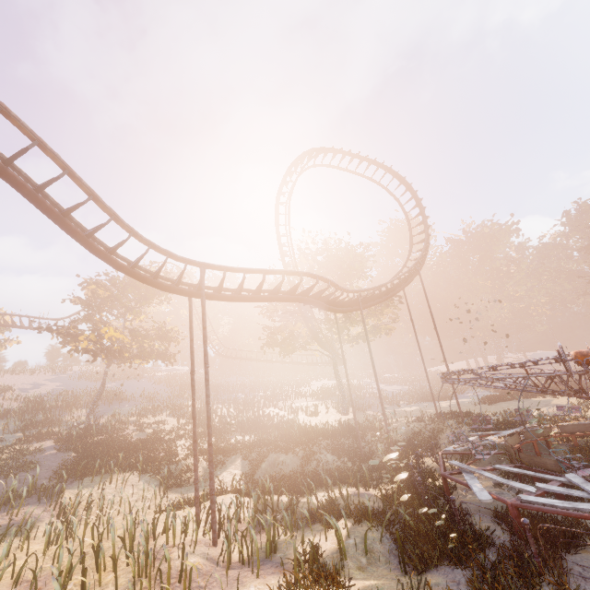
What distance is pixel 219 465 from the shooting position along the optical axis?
714 inches

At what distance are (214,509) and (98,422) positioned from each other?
2427cm

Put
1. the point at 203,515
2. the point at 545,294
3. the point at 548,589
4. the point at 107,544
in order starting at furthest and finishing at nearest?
1. the point at 545,294
2. the point at 203,515
3. the point at 107,544
4. the point at 548,589

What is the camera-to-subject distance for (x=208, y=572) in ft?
26.0

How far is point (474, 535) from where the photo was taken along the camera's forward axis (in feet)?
24.7

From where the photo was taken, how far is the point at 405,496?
345 inches

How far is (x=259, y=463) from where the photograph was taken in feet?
58.0

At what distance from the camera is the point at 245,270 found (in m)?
12.7

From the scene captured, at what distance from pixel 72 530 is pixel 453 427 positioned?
19.9 meters

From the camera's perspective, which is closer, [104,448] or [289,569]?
[289,569]

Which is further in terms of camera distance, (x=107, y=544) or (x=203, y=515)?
(x=203, y=515)

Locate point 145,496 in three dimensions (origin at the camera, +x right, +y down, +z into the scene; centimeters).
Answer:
(-726, 976, 1429)

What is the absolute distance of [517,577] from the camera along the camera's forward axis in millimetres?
6098

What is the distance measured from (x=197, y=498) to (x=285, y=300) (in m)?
8.57

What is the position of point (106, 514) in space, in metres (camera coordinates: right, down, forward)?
(-8.68, 10.13, 13.59)

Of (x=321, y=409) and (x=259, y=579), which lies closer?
(x=259, y=579)

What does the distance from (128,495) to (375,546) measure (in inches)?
516

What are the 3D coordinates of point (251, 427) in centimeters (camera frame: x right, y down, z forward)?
(-388, 1171, 2611)

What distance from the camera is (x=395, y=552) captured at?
8.37 metres

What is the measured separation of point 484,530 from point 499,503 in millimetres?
2860

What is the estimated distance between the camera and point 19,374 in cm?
4825

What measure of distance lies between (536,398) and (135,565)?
30.8 meters

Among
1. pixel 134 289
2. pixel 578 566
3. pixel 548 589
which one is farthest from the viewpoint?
pixel 134 289
